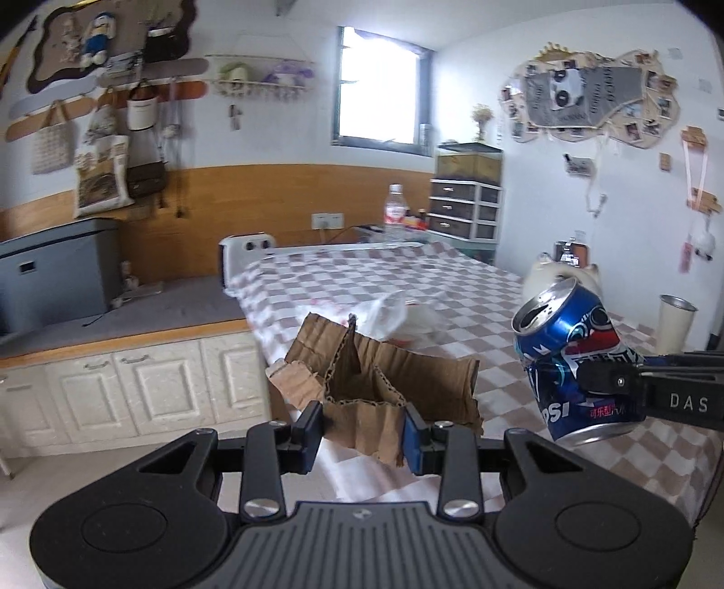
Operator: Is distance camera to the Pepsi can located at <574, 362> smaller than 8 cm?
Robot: No
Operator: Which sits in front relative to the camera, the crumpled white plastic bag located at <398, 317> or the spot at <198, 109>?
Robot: The crumpled white plastic bag located at <398, 317>
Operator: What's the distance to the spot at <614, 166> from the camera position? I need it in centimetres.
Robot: 90.3 cm
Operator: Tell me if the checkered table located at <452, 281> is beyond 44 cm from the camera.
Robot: Yes
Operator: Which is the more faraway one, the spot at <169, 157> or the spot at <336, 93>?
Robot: The spot at <336, 93>
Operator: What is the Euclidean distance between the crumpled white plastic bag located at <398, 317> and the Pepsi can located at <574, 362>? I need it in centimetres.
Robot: 22.8 cm
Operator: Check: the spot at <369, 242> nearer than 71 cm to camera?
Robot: No
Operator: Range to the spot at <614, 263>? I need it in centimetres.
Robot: 101.6 cm
